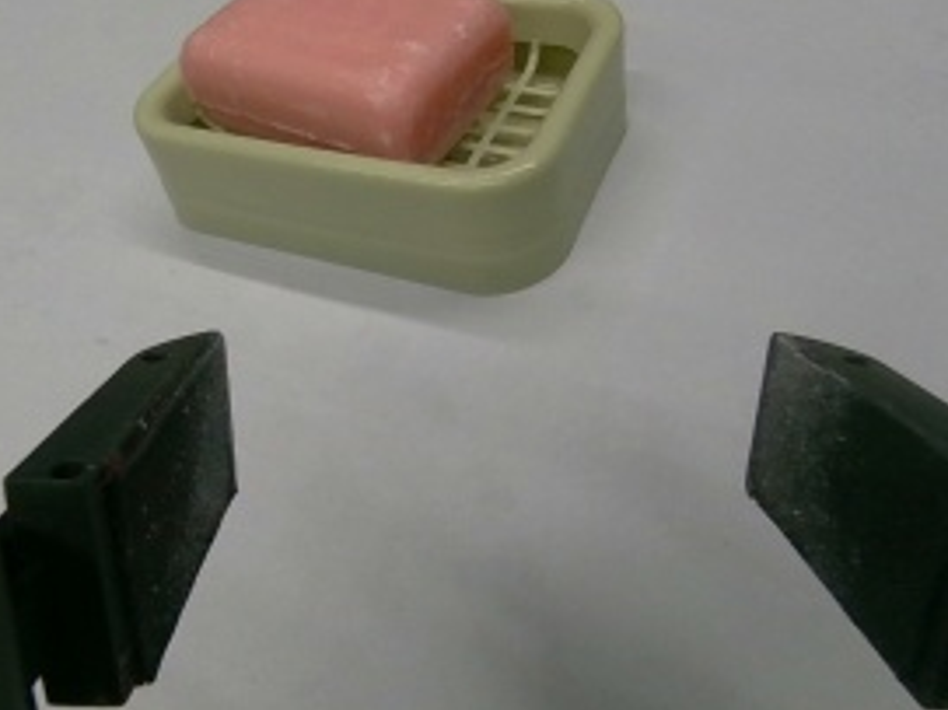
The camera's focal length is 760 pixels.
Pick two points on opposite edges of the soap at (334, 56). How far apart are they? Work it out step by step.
Real size ≈ 8.2 cm
Edge pixels: (190, 34), (498, 82)
Size in the image = √((498 - 190)² + (82 - 34)²) = 312 px
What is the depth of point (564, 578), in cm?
14.2
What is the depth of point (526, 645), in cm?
13.6
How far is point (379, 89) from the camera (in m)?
0.17
